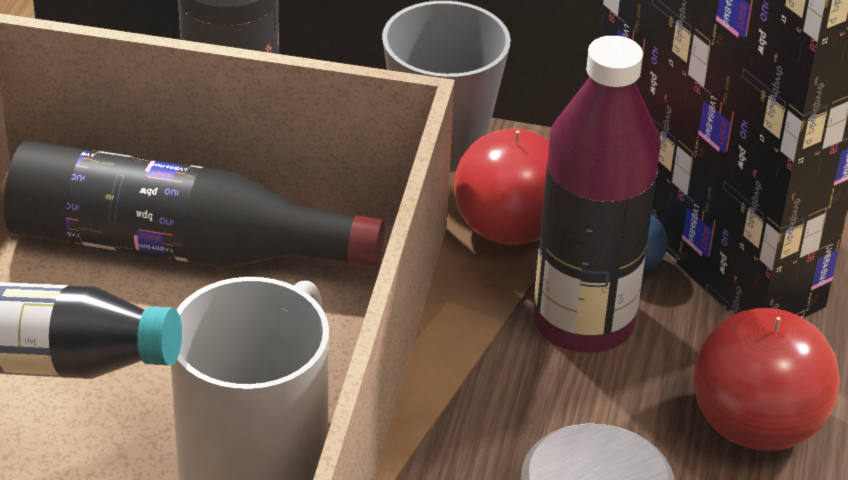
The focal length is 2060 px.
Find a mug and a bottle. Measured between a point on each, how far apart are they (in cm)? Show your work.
Mug: at (251, 351), depth ≈ 116.1 cm
Bottle: at (81, 332), depth ≈ 105.7 cm
Offset across the image ≈ 8.0 cm
Depth offset = 116.1 − 105.7 = 10.4 cm
Straight-line distance = √(offset across the image² + depth offset²) = √(8.0² + 10.4²) = 13.1 cm
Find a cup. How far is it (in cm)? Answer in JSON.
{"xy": [453, 51], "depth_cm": 138.6}
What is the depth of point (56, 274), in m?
1.284
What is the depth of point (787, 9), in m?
1.130
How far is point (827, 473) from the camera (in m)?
1.188
